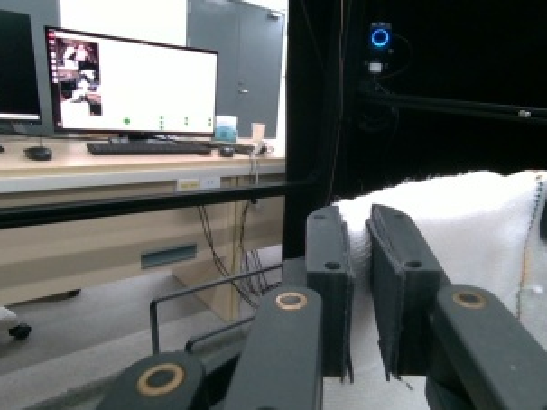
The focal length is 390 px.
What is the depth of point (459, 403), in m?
0.063
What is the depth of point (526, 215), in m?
0.162
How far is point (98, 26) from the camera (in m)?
3.471
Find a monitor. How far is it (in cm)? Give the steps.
Pixel: (134, 85)
Opposite edges: (122, 136), (135, 41)
Size in the image = √((135 − 122)² + (136 − 41)²) = 96 px
Actual size ≈ 36.3 cm
Distance = focal length × actual size ÷ size in the image = 390 × 36.3 ÷ 96 = 147.5 cm
